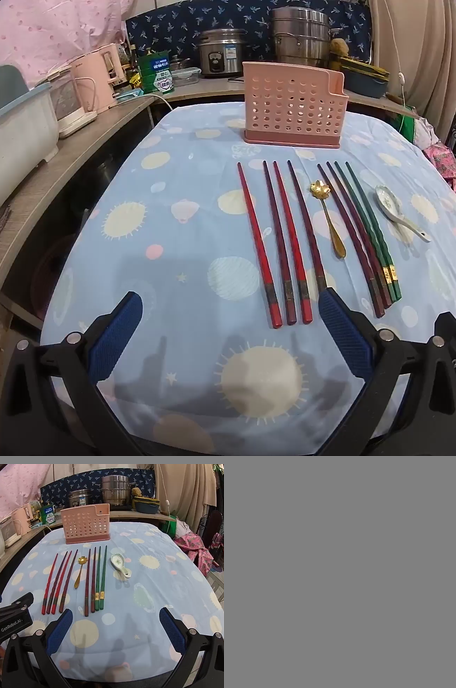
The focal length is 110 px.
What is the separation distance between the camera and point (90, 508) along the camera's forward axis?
314mm

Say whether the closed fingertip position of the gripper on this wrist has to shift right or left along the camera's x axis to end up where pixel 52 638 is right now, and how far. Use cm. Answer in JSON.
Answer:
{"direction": "left", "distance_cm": 5.4}

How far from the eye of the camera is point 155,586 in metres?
0.228

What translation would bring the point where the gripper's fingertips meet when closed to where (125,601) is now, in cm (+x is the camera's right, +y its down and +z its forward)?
(2.0, 0.9, 7.8)

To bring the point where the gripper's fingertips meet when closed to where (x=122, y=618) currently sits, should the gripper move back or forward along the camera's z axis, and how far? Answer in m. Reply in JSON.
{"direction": "forward", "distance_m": 0.051}

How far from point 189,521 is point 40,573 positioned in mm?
1519

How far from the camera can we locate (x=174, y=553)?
329 mm

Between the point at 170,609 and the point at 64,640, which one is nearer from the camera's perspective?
the point at 64,640

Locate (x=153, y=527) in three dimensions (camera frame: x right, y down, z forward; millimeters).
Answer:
(237, -282, 544)

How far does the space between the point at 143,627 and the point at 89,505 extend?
0.388m

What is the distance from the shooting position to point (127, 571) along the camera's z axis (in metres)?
0.267

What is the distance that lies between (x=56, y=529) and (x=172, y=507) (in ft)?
4.230

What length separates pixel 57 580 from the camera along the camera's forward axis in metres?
0.254

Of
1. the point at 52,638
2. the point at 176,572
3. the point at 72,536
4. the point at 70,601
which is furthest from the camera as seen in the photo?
the point at 72,536

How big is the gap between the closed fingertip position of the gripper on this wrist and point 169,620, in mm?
64

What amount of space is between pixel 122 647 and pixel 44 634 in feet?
0.403

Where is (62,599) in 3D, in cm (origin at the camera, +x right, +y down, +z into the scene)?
(-10.7, 4.9, 20.8)

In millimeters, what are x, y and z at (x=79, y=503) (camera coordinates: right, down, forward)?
(-326, -700, 827)

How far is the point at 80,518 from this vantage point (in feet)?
1.104

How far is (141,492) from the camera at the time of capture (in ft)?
2.683

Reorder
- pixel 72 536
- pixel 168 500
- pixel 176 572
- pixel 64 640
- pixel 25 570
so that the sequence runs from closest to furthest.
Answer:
pixel 64 640 < pixel 176 572 < pixel 25 570 < pixel 72 536 < pixel 168 500

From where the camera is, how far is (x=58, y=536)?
1.555 feet

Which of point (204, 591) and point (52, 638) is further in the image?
point (204, 591)

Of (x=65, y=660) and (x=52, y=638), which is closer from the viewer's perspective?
(x=52, y=638)

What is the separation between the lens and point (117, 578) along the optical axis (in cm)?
25.1

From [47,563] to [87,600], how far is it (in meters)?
0.224

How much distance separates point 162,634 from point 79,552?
1.080 feet
